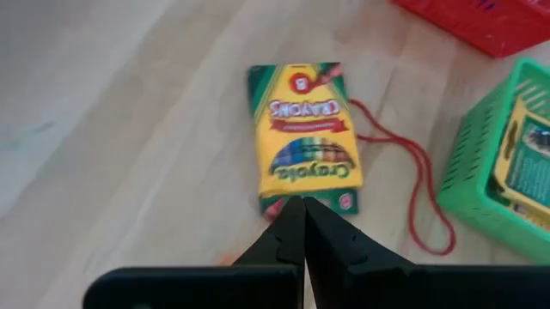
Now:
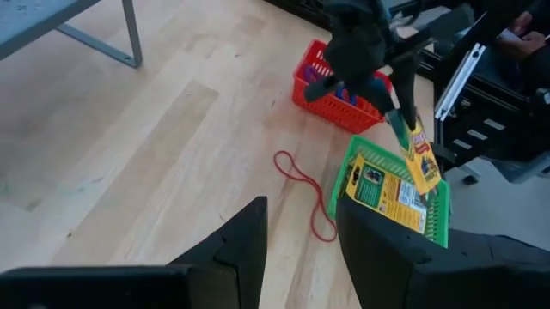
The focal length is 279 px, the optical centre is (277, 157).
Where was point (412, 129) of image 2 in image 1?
out of view
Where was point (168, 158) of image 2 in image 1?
[165, 91]
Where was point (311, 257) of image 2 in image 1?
hidden
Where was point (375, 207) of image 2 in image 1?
[548, 205]
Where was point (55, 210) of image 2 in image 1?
out of view
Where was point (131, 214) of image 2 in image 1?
[100, 188]
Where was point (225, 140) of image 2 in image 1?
[266, 61]
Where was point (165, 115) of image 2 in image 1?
[164, 14]
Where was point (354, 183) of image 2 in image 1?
[507, 156]
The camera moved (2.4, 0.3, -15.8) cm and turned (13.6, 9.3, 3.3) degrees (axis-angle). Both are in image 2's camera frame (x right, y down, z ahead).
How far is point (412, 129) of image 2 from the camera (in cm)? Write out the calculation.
Same point in image 1: out of view, so can't triangulate
Depth ≈ 30.7 cm
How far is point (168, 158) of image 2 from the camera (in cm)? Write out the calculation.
Same point in image 1: (165, 91)
Lens distortion: small
Corrected for the turn = (165, 91) rotated by (-13.6, -9.3, -3.3) degrees = (110, 164)
Disparity in x = 110 - 168 = -58 px
Pixels from centre = 110 - 277 = -167 px
Depth = (focal length * move right - pixels from centre * move ahead) / disparity = (279 * 2.4 - (-167) * (-15.8)) / (-58) = (669.6 - 2638.6) / (-58) = -1969 / (-58) = 33.9 cm
